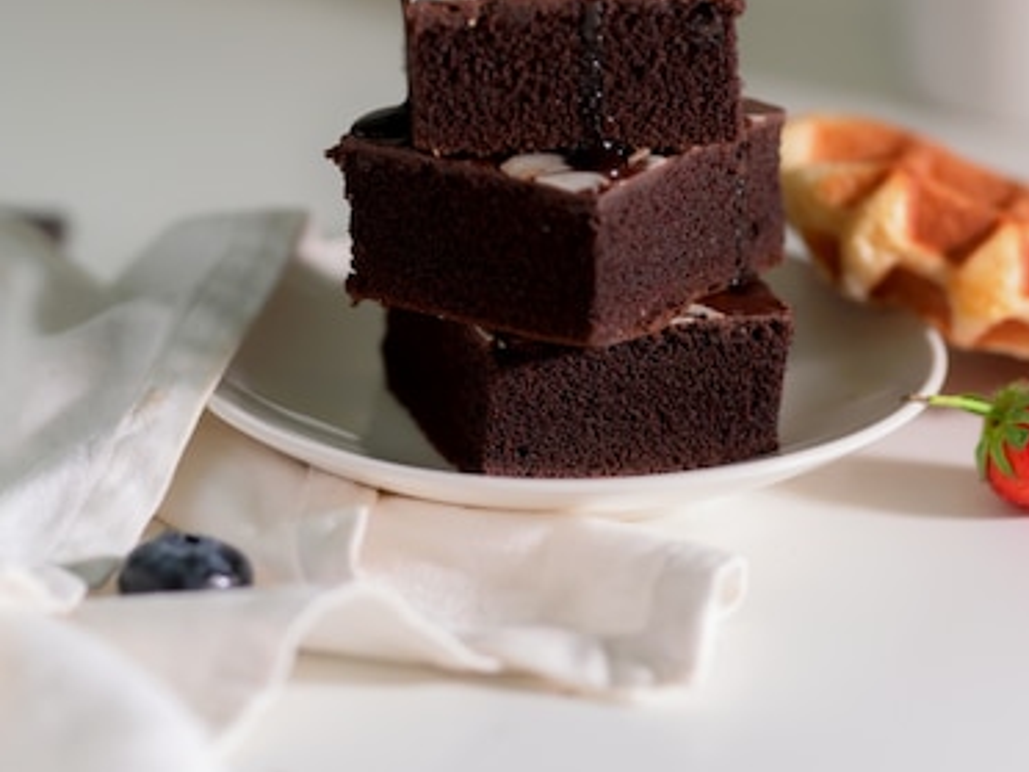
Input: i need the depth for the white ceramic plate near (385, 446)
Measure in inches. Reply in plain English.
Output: Relative to the camera, the white ceramic plate near (385, 446) sits at a depth of 27.8 in.
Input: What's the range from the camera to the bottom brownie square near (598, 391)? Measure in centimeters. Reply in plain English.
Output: The z-distance from the camera to the bottom brownie square near (598, 391) is 68.0 cm.
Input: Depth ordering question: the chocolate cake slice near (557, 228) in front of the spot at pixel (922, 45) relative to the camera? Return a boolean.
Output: True
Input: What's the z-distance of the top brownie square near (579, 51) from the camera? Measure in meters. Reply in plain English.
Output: The z-distance from the camera to the top brownie square near (579, 51) is 0.673 m.
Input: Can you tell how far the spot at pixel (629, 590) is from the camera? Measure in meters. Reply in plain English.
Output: The spot at pixel (629, 590) sits 0.643 m from the camera.
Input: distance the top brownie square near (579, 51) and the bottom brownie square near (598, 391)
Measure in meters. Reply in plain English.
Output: The estimated distance from the bottom brownie square near (598, 391) to the top brownie square near (579, 51) is 0.063 m.
